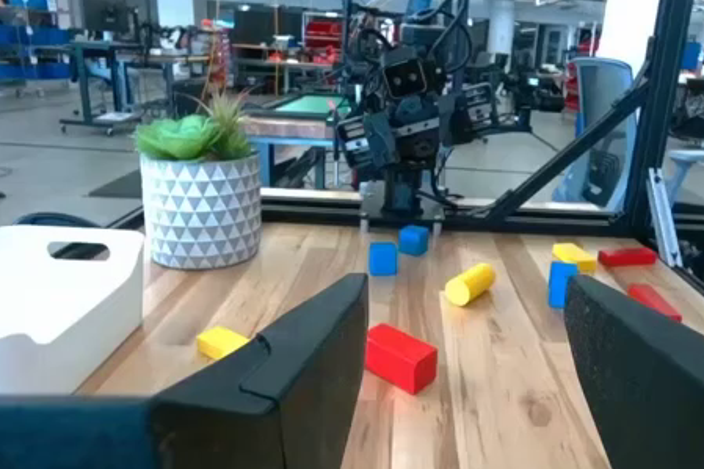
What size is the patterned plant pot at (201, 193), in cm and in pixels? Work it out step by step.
Real size ≈ 12.5 cm
Opposite edges: (200, 162), (200, 269)
Size in the image = 269 - 162 = 107 px
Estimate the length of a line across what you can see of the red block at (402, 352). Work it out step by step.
Real size ≈ 4.0 cm
Opposite edges: (389, 381), (410, 336)
Size in the image = sqrt((410 - 389)^2 + (381 - 336)^2) = 50 px
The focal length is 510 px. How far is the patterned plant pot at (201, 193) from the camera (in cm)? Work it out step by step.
Distance from the camera = focal length * real size / size in the image = 510 * 12.5 / 107 = 59.6 cm
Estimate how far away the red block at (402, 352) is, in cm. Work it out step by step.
Distance from the camera = focal length * real size / size in the image = 510 * 4.0 / 50 = 40.8 cm
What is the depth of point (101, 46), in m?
4.706
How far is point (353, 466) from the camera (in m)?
0.329
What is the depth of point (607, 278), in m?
0.641
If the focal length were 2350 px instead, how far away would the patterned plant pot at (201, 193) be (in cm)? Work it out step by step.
Distance from the camera = focal length * real size / size in the image = 2350 * 12.5 / 107 = 274.5 cm
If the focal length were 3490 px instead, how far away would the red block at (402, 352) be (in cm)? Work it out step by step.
Distance from the camera = focal length * real size / size in the image = 3490 * 4.0 / 50 = 279.2 cm
